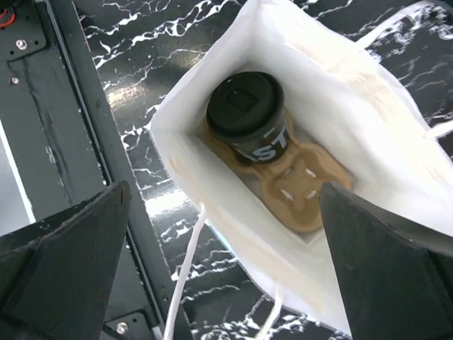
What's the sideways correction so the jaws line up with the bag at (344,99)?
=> From here, 10.0 cm to the right.
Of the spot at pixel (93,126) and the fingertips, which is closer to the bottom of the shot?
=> The fingertips are closer to the bottom edge than the spot at pixel (93,126).
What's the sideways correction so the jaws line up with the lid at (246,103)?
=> From here, 2.1 cm to the right.
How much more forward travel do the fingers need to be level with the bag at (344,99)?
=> Still 12.4 cm.
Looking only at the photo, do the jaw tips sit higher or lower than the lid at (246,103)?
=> In the photo, the jaw tips appear lower than the lid at (246,103).
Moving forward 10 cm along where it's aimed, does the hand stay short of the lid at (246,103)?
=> Yes
